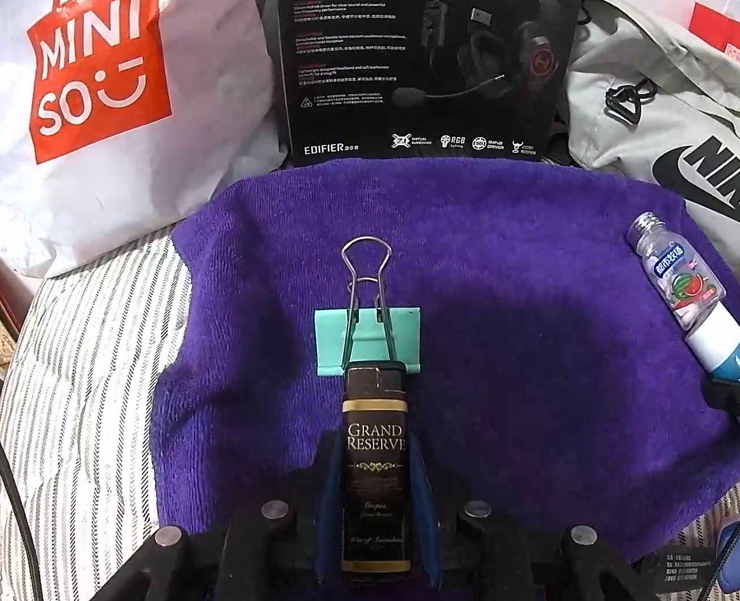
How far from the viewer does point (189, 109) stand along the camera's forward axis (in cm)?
15.1

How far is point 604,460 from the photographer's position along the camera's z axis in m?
0.113

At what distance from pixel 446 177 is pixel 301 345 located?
0.125 m

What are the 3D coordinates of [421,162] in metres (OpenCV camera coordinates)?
(0.029, -0.080, 0.190)

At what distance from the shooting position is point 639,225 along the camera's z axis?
7.28 inches

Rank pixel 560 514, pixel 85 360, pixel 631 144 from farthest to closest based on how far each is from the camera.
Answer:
pixel 631 144, pixel 85 360, pixel 560 514

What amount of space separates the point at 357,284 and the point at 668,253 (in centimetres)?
20.0

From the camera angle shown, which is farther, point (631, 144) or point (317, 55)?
point (631, 144)

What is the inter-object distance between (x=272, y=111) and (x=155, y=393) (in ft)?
0.674

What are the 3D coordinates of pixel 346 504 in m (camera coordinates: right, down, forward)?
(-0.008, 0.064, 0.098)

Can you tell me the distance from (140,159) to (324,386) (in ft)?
0.515

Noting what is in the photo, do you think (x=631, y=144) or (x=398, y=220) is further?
(x=631, y=144)

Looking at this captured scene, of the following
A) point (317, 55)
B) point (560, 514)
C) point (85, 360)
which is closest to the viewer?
point (560, 514)

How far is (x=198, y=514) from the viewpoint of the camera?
0.075 metres

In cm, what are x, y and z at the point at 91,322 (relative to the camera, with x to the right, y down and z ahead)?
(-17.1, 0.6, 16.7)

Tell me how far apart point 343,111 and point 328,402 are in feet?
0.644

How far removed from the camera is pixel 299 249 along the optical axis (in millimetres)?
176

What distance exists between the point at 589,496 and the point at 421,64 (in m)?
0.263

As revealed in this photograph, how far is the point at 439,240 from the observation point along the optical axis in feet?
0.624

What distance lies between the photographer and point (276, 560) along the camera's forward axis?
0.058 metres

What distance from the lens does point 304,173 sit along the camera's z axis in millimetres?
182

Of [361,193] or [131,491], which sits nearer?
[131,491]

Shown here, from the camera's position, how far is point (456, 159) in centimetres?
19.4
